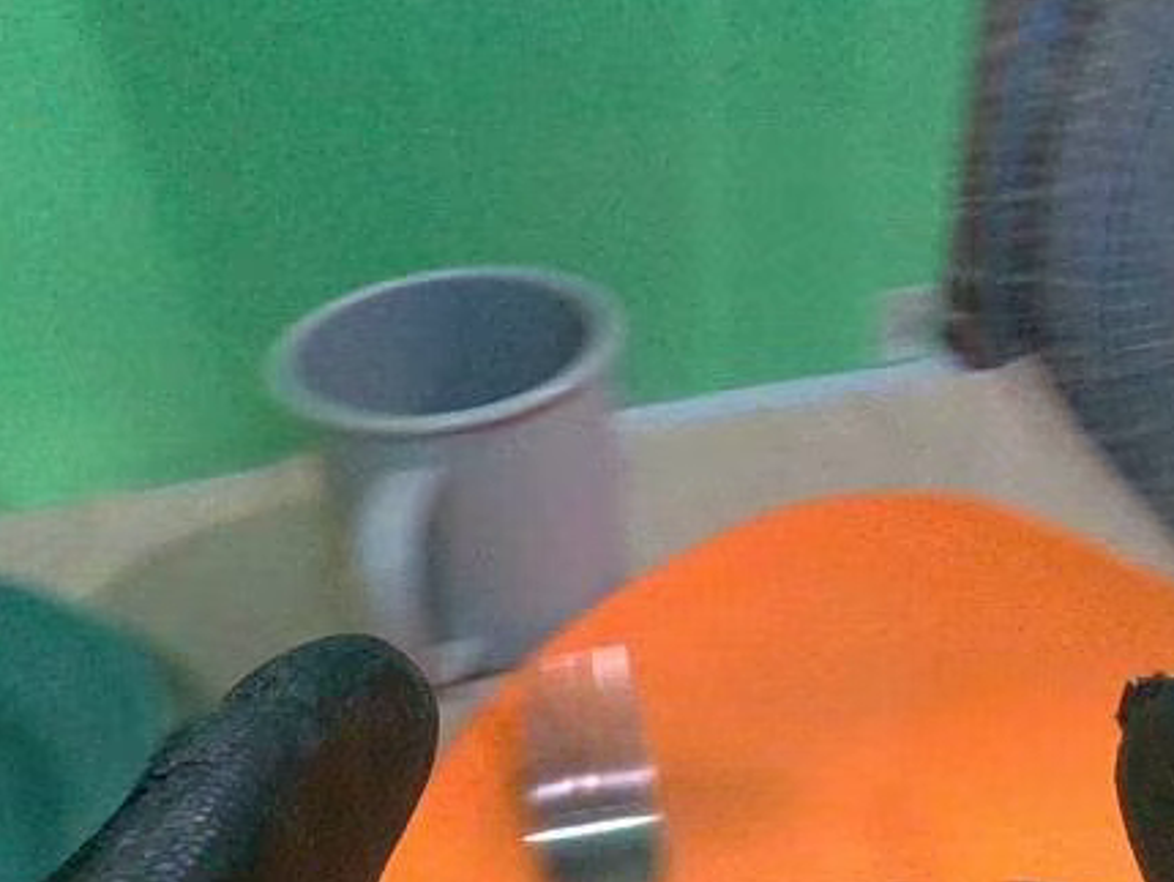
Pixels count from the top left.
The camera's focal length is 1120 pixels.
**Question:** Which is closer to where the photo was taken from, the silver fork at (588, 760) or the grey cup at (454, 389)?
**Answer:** silver fork

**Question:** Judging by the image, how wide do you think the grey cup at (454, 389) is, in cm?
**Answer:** 6.8

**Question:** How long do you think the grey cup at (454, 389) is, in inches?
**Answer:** 4.1

